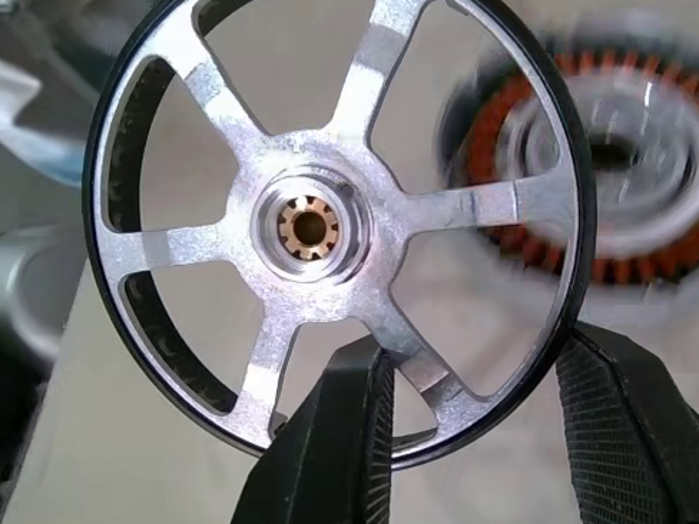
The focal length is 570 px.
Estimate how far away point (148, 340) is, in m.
0.10
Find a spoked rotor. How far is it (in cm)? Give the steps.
Pixel: (337, 205)
Edge pixels: (86, 214), (595, 214)
Apparent span = 595 − 86 = 509 px
True span ≈ 8.2 cm
Depth = focal length × true span ÷ apparent span = 570 × 8.2 ÷ 509 = 9.2 cm
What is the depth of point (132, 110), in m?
0.09
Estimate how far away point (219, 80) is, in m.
0.09
